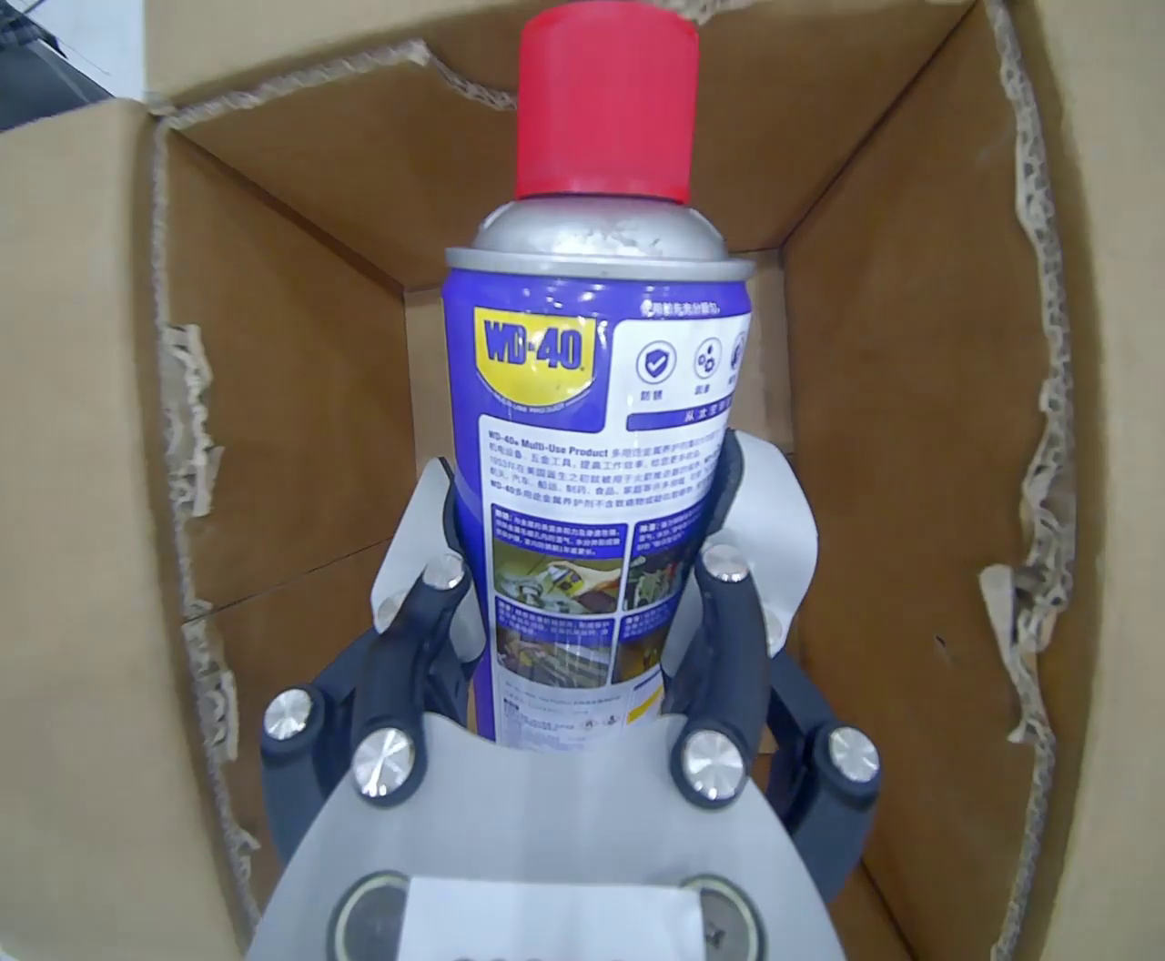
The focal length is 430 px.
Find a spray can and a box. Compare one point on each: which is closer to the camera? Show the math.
Spray can: pixel (596, 305), depth ≈ 6.6 cm
Box: pixel (224, 395), depth ≈ 13.5 cm
Compare the depths: 6.6 < 13.5
Answer: spray can
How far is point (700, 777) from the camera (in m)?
0.053
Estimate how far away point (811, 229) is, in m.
0.191
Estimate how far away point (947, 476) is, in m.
0.122
